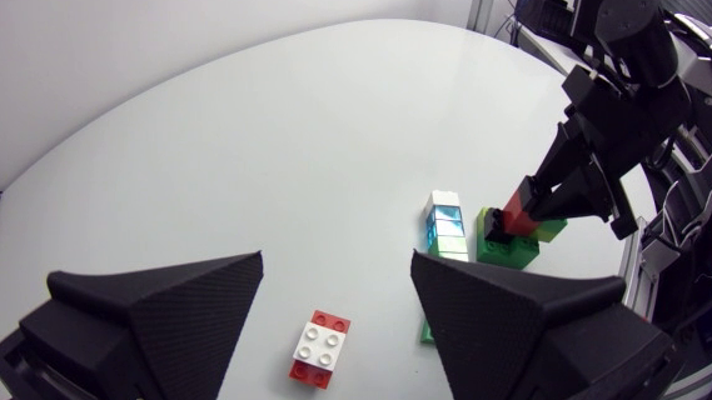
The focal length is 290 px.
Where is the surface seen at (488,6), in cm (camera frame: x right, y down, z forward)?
(47.1, -64.6, 72.9)

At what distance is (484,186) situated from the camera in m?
0.360

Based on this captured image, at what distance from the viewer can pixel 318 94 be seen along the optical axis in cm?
46.7

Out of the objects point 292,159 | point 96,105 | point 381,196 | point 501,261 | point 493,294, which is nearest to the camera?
point 493,294

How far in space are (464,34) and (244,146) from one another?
78.9cm

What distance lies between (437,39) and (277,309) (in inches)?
30.40

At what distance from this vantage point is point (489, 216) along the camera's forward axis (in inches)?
11.26

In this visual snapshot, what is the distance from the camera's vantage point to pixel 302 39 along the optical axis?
2.071 ft

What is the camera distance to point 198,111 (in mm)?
428

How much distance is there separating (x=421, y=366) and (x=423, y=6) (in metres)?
1.136

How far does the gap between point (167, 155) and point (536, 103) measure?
2.417ft

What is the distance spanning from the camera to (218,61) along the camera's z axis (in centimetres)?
55.1

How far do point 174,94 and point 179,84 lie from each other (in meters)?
0.043

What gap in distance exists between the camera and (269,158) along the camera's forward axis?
36.7 centimetres

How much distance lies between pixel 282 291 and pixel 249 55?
1.817 ft

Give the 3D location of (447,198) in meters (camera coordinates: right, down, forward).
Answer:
(0.101, -0.001, 0.304)

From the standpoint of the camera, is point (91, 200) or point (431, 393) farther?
point (91, 200)

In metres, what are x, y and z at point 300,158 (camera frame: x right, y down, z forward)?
(-0.073, -0.055, 0.370)

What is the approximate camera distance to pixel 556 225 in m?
0.240

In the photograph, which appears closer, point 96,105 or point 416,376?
point 416,376

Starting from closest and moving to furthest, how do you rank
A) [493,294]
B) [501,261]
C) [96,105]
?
[493,294]
[501,261]
[96,105]

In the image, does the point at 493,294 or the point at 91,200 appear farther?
the point at 91,200

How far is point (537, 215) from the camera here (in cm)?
22.8
